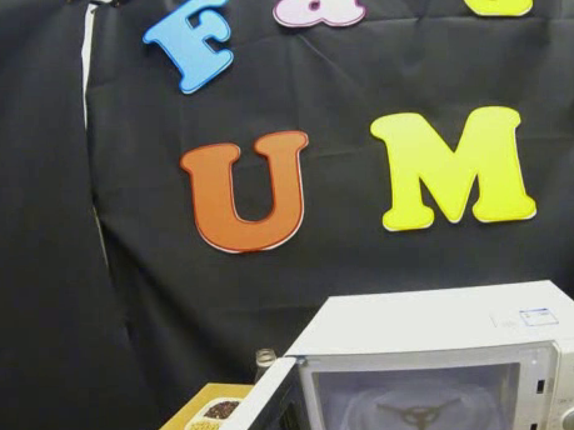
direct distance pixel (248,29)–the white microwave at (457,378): 99.3 centimetres
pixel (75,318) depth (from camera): 81.9 centimetres
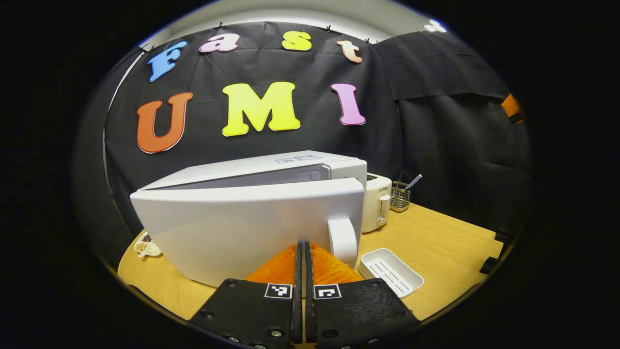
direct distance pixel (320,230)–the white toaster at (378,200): 26.8 centimetres
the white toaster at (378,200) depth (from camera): 35.2 centimetres
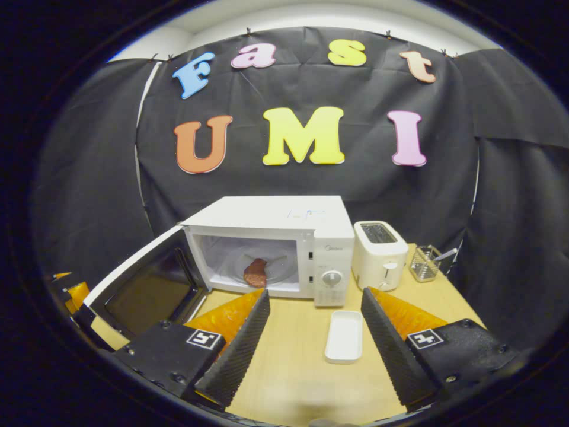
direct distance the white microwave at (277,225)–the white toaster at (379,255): 26.7 centimetres
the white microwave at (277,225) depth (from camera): 40.5 centimetres
